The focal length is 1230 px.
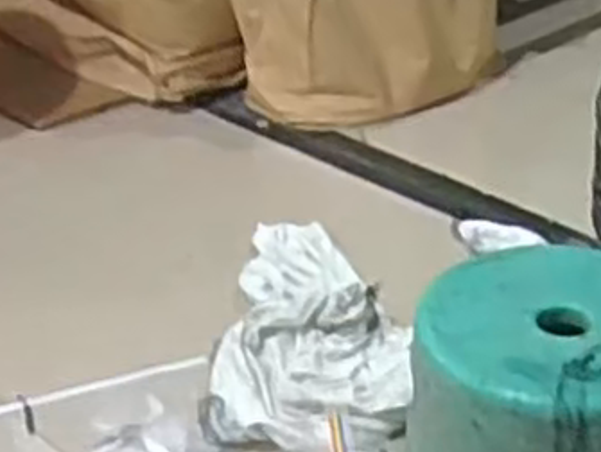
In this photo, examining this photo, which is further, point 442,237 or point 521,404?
point 442,237

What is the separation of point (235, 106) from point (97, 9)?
0.241 m

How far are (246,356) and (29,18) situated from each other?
3.000ft

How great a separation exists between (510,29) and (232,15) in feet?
2.095

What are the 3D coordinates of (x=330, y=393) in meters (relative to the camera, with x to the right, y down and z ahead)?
(0.027, 0.149, 1.102)

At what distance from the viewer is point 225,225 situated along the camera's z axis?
167.9cm

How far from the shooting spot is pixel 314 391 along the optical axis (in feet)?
3.614

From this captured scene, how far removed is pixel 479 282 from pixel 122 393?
363mm

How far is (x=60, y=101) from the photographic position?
5.793 ft

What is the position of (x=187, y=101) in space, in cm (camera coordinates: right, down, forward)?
(-16.1, -17.8, 176.9)

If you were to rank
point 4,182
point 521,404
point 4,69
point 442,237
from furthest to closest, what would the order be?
point 4,69 → point 4,182 → point 442,237 → point 521,404

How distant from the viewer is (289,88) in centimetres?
169.1

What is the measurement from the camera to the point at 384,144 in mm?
1698

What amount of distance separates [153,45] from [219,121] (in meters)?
0.141

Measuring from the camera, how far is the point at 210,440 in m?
1.088

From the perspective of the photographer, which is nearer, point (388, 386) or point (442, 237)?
point (388, 386)

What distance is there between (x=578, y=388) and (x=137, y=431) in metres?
0.425

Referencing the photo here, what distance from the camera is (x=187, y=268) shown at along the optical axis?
5.350ft

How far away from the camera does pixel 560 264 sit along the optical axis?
993mm

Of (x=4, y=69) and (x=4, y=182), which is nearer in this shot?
(x=4, y=182)

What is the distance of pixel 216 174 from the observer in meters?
1.718

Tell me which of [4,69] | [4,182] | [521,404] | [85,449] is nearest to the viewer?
[521,404]

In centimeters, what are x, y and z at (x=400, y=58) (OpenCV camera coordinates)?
(13.8, -23.1, 168.2)
